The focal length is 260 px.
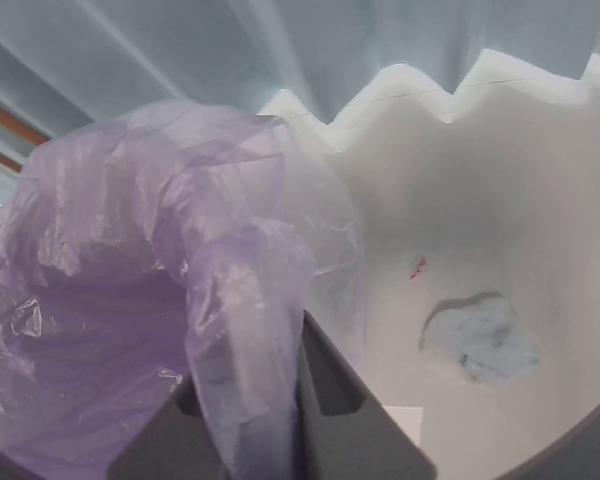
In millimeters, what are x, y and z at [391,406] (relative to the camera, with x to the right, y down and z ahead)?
(106, 194, 275)

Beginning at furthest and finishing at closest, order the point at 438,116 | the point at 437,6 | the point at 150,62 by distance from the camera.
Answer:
1. the point at 438,116
2. the point at 150,62
3. the point at 437,6

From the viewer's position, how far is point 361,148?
387 mm

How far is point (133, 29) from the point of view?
0.766ft

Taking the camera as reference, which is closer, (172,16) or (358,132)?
(172,16)

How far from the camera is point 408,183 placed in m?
0.34

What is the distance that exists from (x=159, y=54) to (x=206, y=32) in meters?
0.08

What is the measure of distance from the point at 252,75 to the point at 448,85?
31.5 cm

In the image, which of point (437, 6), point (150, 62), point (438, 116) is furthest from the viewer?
point (438, 116)

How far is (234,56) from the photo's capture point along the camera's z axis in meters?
0.33

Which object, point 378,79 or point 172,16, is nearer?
point 172,16

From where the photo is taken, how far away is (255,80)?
378 millimetres

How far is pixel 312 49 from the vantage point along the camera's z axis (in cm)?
26.8

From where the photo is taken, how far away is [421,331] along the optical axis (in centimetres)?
28.9

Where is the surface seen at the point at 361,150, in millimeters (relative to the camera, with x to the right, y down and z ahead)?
(99, -136, 384)

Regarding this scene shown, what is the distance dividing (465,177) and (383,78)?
0.707 feet

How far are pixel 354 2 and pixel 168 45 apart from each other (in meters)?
0.28

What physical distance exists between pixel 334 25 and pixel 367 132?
0.17 meters

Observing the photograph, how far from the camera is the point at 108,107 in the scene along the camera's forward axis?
37.2cm

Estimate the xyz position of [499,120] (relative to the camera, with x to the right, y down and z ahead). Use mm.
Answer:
(312, -164, 316)

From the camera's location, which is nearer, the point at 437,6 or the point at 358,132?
the point at 437,6

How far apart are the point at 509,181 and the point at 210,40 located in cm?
47.1

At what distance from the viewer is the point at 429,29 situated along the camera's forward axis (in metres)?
0.26
